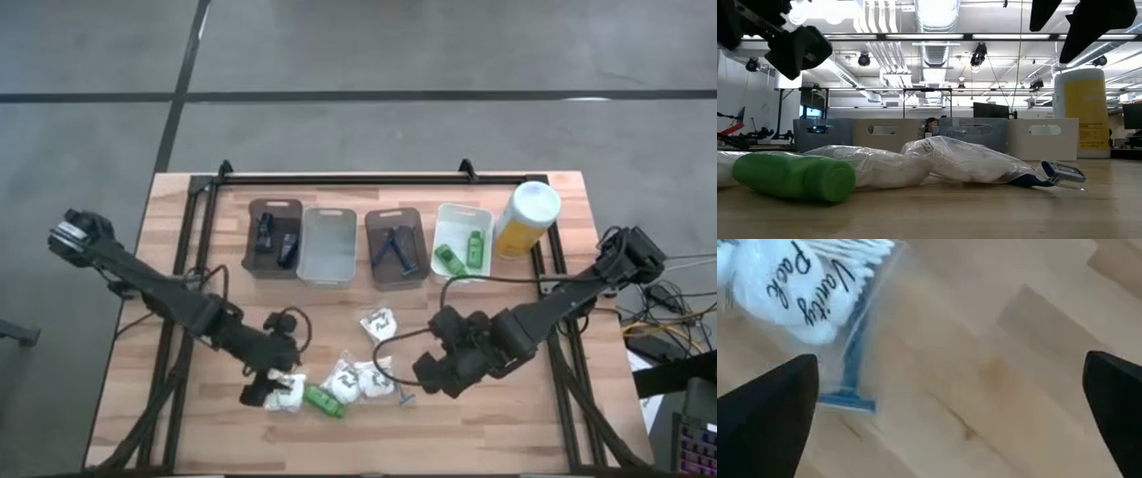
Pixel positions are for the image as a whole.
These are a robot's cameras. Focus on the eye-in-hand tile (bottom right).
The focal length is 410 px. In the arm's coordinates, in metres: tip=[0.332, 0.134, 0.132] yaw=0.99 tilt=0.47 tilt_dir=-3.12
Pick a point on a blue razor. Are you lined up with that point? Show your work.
Blue razor: at (851, 369)
Going straight down, the gripper lands at: (1003, 343)
Error right in the image ≈ -0.096 m
Error up in the image ≈ -0.019 m
Image right, in the arm's axes = (cos(yaw), sin(yaw)) = (cos(0.99), sin(0.99)) = (0.549, 0.836)
Image up, in the arm's axes = (-sin(yaw), cos(yaw)) = (-0.836, 0.549)
Move = error right × image right + error up × image up = -0.096 × (0.549, 0.836) + (-0.019) × (-0.836, 0.549) = (-0.037, -0.091) m
New position = tip + move = (0.332, 0.134) + (-0.037, -0.091) = (0.295, 0.043) m
Distance to move = √((-0.037)² + (-0.091)²) = 0.098 m
Lined up (within 0.02 m)? 0.098 ≥ 0.02, so no
